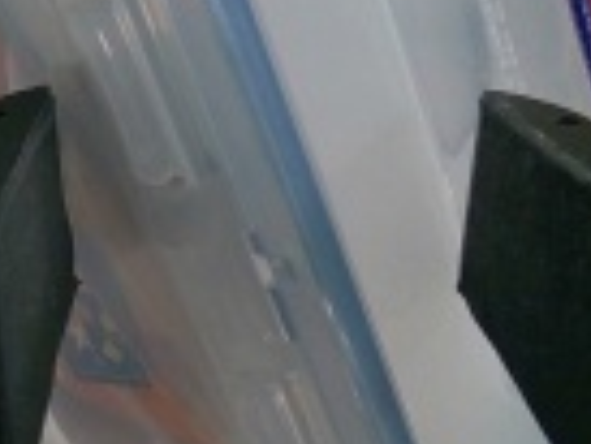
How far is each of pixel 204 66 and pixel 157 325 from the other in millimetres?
41

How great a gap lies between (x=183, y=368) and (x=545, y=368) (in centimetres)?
4.7

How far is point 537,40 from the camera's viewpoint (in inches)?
7.07

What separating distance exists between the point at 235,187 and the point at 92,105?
20 mm

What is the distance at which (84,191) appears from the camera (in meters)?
0.113

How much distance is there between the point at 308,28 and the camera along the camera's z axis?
122 millimetres

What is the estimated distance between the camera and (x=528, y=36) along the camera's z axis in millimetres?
177

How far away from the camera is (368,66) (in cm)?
13.6

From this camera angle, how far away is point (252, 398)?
0.114m

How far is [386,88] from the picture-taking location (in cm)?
13.9

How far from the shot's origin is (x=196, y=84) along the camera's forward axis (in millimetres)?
93

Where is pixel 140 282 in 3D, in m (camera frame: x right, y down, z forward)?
(-0.020, 0.007, 0.116)

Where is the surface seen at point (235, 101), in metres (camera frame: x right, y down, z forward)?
(-0.006, -0.012, 0.092)

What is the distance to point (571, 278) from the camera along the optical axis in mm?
89

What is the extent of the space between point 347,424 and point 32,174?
1.73 inches

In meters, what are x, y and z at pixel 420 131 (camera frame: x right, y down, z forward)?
(0.019, -0.014, 0.146)

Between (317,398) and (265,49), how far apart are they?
0.129ft
